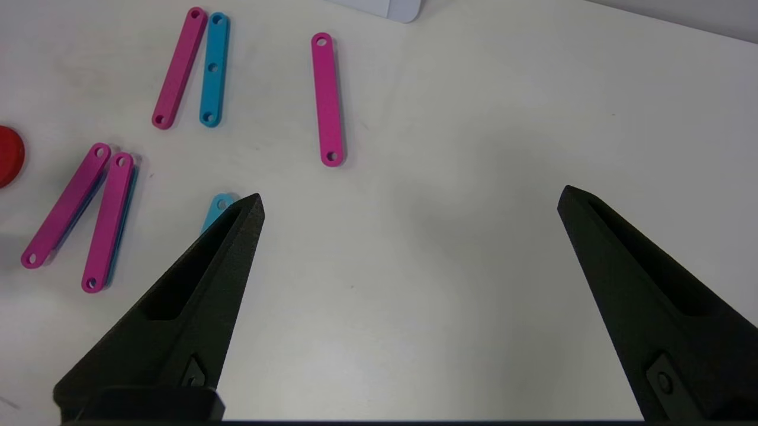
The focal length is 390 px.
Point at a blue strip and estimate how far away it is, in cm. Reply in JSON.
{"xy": [214, 77], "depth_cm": 36.8}
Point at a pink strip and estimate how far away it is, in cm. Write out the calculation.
Location: (54, 228)
Endpoints: (28, 268), (107, 145)
Size in pixels = sqrt((107 - 28)**2 + (268 - 145)**2) = 146 px
Real size ~ 12.9 cm
Distance = focal length * real size / size in pixels = 390 * 12.9 / 146 = 34.5 cm
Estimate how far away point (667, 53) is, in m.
0.351
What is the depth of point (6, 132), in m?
0.372
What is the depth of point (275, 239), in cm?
34.4
